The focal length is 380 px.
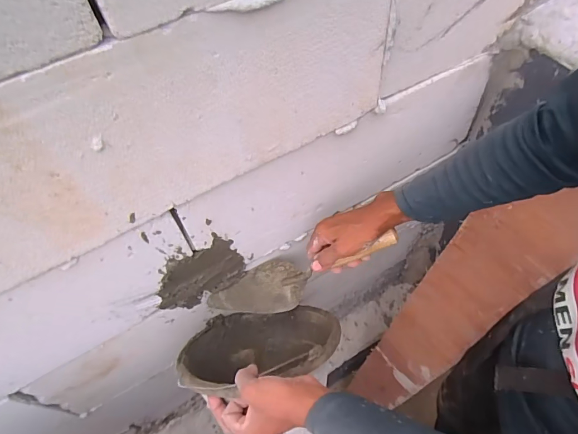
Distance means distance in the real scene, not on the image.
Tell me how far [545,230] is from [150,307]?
2.015ft

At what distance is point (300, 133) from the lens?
0.468 meters

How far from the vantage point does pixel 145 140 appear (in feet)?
1.187

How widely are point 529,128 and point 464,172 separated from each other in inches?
3.27

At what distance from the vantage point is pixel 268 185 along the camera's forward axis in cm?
51.0

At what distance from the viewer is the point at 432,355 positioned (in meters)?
0.832

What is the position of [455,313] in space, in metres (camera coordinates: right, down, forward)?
(0.326, 0.188, 0.747)

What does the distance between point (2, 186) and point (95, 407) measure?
21.08 inches

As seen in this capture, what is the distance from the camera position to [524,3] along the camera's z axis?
529 mm

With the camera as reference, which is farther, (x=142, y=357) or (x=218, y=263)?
(x=142, y=357)

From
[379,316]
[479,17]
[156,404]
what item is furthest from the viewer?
[379,316]

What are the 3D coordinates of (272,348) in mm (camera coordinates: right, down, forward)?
(-30, 246, 713)

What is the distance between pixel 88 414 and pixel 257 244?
45.5cm

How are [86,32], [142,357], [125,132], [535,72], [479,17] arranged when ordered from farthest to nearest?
[142,357] > [535,72] > [479,17] > [125,132] > [86,32]

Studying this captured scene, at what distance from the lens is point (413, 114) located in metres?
0.571

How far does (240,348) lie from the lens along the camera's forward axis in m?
0.698

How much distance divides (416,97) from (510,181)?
19.0 centimetres

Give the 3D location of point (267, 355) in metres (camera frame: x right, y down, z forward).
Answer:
(-0.039, 0.256, 0.705)

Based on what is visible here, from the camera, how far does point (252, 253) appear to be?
0.607 metres

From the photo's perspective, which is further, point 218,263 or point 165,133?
point 218,263

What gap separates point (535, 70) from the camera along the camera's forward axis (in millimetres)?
559

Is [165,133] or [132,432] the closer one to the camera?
[165,133]

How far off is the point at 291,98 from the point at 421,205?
0.691 ft
